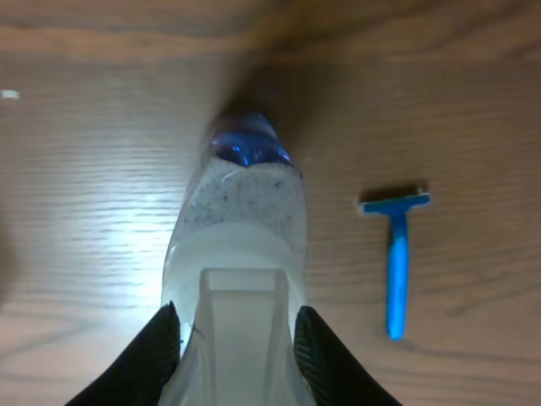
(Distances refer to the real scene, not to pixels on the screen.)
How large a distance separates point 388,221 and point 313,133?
0.080 metres

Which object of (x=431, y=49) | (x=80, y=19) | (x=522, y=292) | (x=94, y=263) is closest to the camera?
(x=80, y=19)

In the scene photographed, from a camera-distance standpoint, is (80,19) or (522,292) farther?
(522,292)

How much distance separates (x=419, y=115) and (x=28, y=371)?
1.126 feet

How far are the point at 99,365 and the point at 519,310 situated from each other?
325 mm

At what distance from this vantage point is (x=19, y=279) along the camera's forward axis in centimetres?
24.3

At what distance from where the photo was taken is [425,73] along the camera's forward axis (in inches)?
8.43

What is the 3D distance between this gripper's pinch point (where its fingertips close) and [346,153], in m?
0.159

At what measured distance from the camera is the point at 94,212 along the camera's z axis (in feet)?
0.750

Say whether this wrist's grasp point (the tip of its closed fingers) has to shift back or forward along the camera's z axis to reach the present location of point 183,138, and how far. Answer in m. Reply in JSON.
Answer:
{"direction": "forward", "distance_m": 0.121}

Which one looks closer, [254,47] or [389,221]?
[254,47]

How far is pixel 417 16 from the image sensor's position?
7.95 inches

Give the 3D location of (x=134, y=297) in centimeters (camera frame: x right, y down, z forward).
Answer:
(-9.9, 6.8, 25.7)

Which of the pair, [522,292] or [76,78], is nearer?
[76,78]

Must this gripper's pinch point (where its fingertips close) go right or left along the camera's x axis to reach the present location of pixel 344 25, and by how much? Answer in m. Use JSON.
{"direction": "right", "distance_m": 0.048}

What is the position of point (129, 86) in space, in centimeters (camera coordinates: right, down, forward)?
(-8.1, -6.6, 20.1)

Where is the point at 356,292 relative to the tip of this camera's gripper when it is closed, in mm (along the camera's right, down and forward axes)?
(70, 30, 176)

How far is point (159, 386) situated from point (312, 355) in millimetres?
31

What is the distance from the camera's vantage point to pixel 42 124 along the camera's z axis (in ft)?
0.670

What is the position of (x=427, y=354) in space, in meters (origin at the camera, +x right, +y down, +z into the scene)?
(0.123, 0.120, 0.300)

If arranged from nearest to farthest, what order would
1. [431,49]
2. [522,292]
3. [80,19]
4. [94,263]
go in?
[80,19]
[431,49]
[94,263]
[522,292]

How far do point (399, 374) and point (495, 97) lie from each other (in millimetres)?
219

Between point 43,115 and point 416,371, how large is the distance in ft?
1.083

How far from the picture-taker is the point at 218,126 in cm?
20.6

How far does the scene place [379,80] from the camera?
0.213 metres

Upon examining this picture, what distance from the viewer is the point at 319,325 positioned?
82 mm

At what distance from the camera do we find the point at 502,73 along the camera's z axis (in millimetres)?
218
